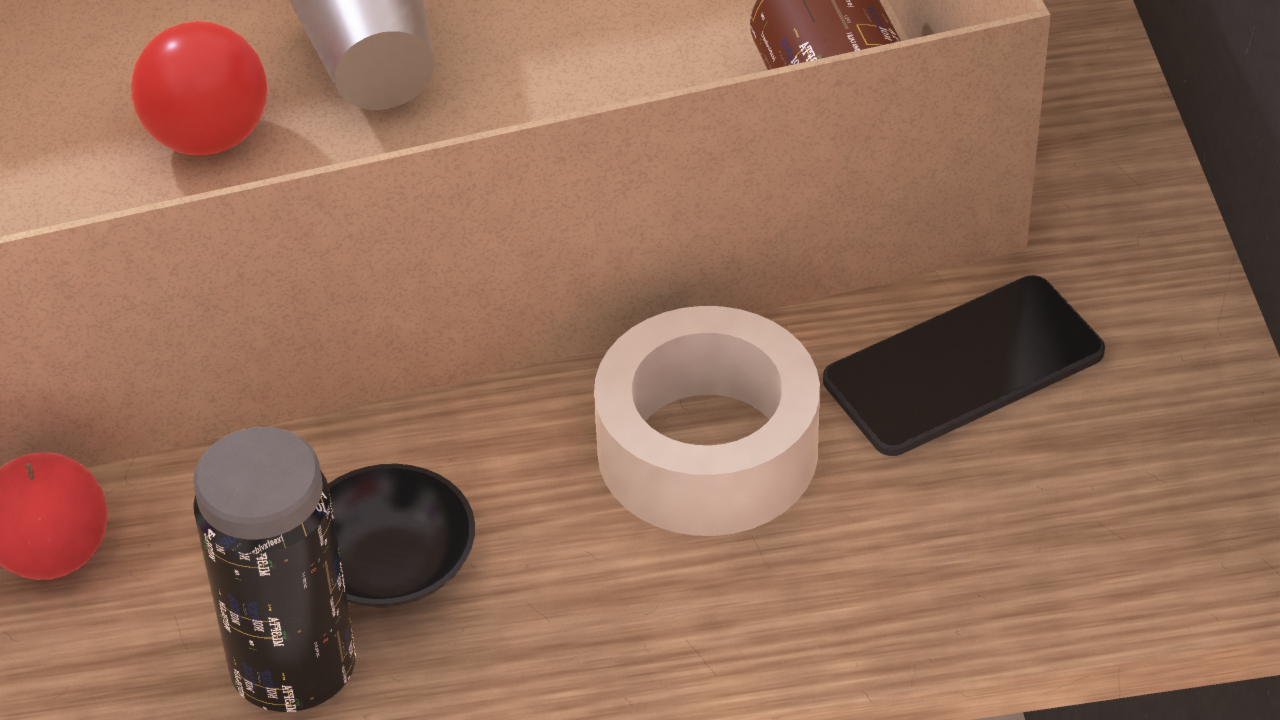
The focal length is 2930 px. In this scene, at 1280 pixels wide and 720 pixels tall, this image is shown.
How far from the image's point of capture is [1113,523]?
147.5 cm

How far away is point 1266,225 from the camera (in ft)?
5.052

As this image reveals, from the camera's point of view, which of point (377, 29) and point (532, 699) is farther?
point (377, 29)

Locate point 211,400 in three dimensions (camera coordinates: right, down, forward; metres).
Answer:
(-0.220, 0.021, 1.508)

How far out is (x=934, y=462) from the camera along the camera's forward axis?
1505 mm

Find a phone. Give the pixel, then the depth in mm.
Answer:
[962, 365], 1538 mm

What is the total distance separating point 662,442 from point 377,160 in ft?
0.650

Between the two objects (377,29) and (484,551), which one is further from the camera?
(377,29)

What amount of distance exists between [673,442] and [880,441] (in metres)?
0.118

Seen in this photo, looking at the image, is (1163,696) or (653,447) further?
(1163,696)

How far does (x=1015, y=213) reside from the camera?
1.580m

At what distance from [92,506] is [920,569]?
41.0 centimetres

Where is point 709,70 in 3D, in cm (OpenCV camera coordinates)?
(4.0, -16.8, 170.5)

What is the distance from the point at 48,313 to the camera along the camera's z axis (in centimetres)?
143.1

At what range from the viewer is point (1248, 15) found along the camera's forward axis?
1.523 meters

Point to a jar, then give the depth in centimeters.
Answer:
(274, 568), 132.2 centimeters

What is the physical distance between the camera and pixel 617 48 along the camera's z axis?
172.0cm

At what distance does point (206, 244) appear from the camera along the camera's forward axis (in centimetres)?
142.8

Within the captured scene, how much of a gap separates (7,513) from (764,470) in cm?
37.1
